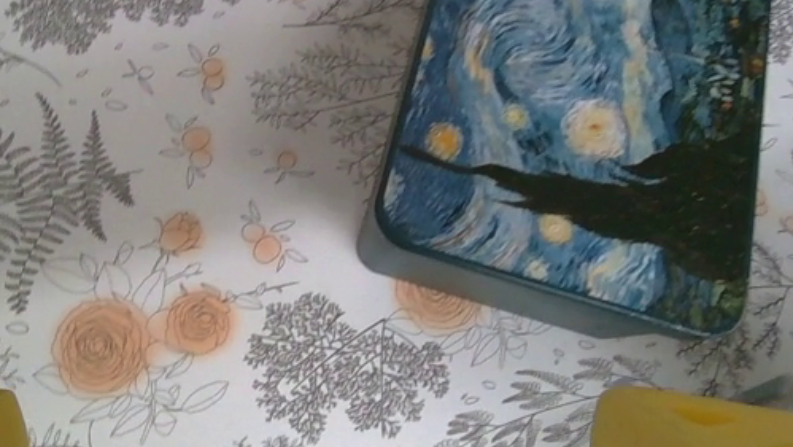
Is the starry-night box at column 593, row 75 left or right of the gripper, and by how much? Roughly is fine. I'd say 4 inches to the right.
